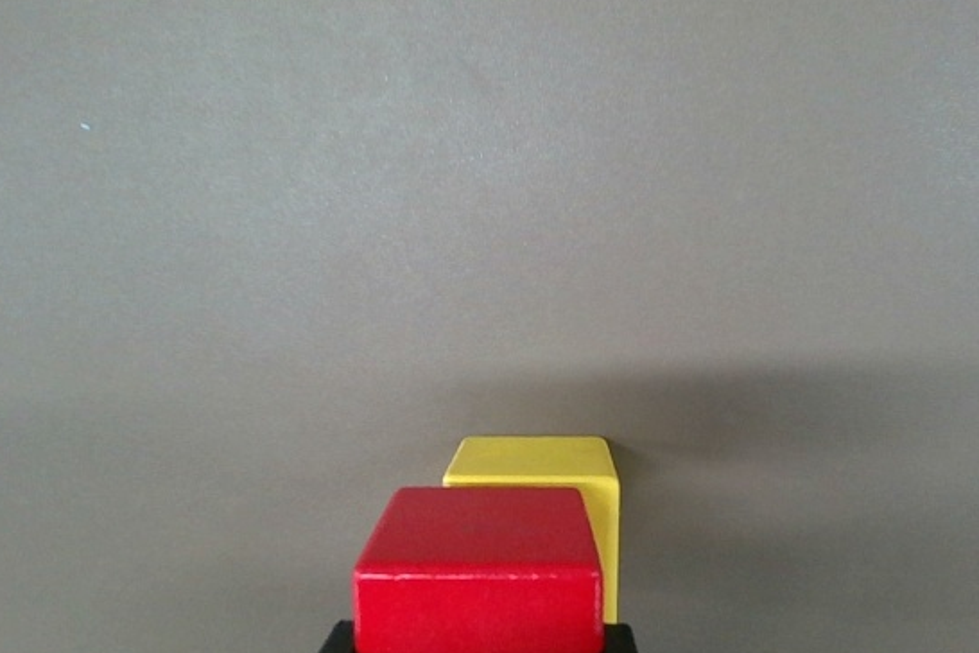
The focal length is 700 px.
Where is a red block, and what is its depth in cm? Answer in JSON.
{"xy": [479, 621], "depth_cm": 13.8}
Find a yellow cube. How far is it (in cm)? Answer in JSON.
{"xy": [538, 474], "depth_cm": 19.8}
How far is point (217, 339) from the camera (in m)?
0.239
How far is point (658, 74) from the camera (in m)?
0.218
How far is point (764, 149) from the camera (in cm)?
22.1
